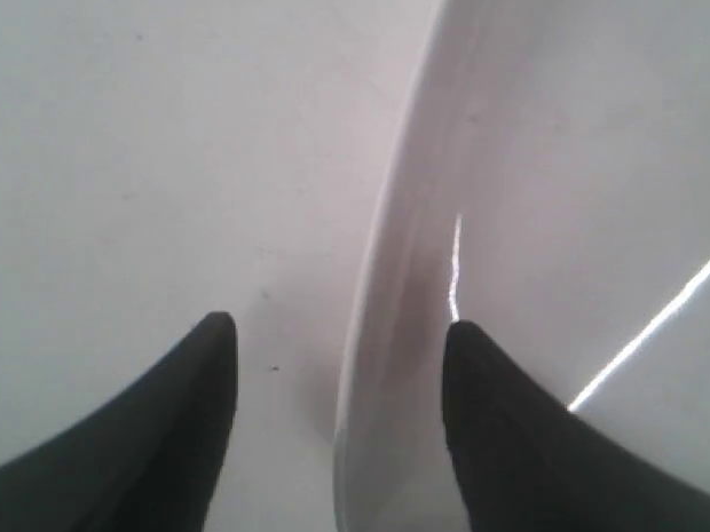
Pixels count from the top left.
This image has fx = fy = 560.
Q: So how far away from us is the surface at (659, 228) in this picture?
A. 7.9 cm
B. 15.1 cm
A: B
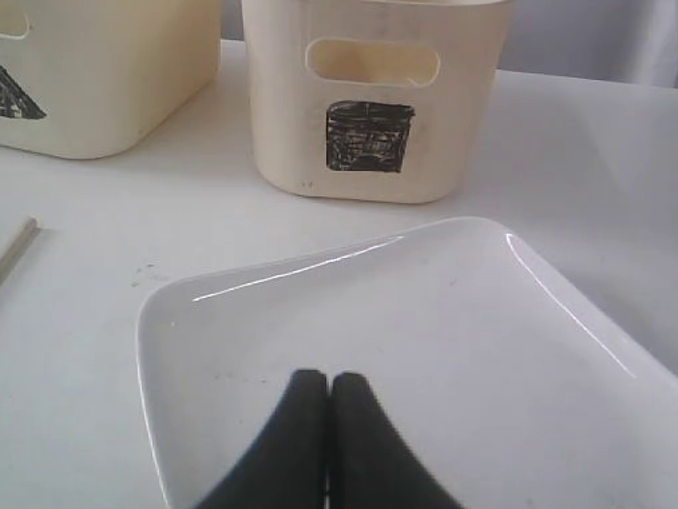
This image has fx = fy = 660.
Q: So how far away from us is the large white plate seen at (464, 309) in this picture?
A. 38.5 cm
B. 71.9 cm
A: A
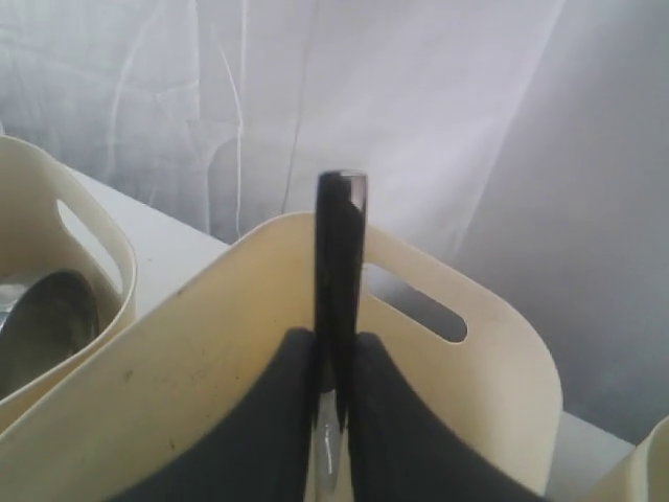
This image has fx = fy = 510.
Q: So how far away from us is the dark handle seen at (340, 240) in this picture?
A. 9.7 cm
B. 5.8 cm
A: A
